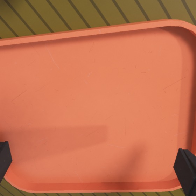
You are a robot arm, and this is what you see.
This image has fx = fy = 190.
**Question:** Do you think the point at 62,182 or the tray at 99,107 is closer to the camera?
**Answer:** The tray at 99,107.

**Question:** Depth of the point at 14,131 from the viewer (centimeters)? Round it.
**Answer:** Roughly 16 cm.

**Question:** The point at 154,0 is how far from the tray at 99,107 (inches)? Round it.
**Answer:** Roughly 3 in.

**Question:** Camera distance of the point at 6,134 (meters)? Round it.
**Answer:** Roughly 0.16 m.

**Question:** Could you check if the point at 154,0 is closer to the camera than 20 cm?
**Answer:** Yes.

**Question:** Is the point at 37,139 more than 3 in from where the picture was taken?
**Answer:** Yes.

